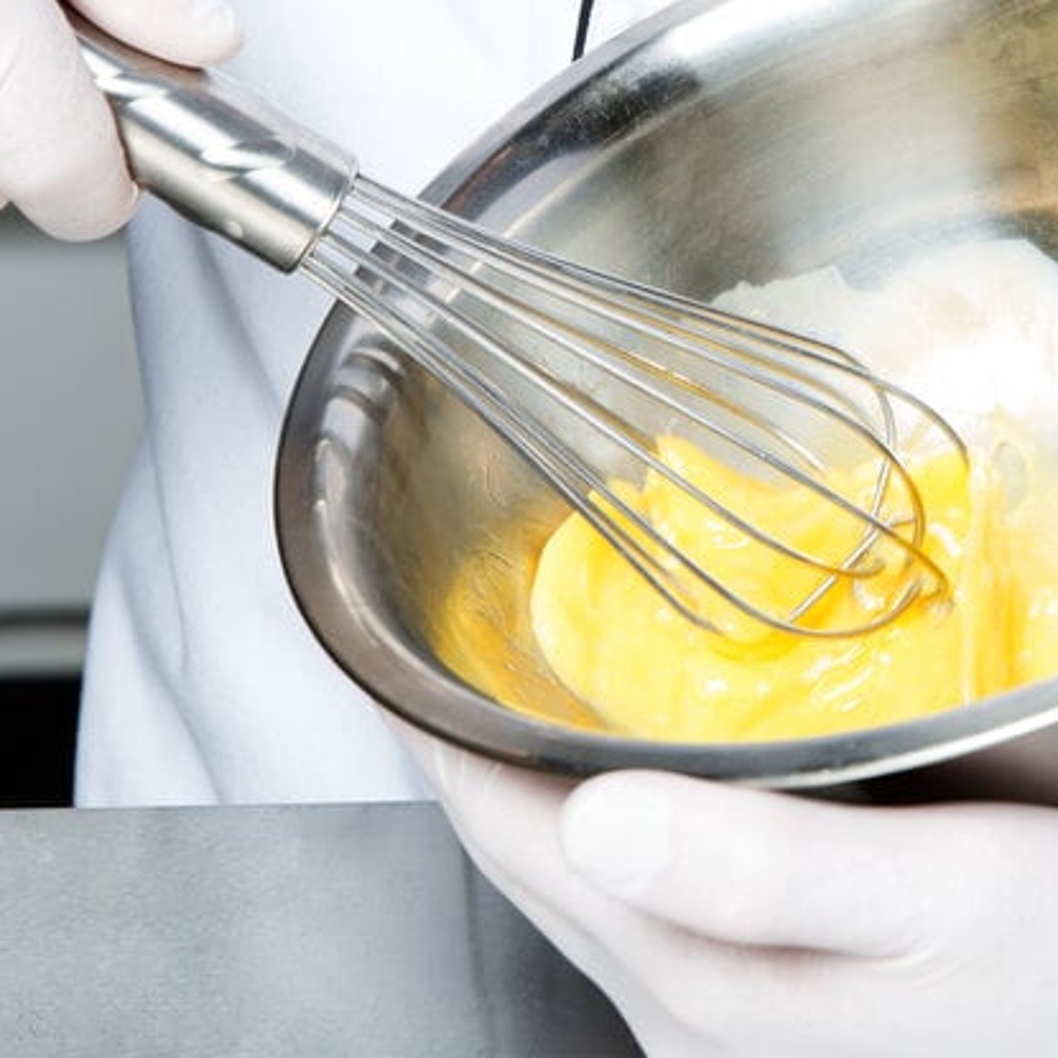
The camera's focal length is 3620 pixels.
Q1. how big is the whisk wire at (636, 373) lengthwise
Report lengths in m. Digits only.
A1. 0.155

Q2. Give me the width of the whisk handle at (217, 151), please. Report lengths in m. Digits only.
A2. 0.029

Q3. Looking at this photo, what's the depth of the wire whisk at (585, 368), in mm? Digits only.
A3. 842

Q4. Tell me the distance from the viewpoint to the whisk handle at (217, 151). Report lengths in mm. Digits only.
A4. 776

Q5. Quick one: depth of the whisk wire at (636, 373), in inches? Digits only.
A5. 32.3

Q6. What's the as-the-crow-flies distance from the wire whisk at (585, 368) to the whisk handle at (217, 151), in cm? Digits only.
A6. 11.5

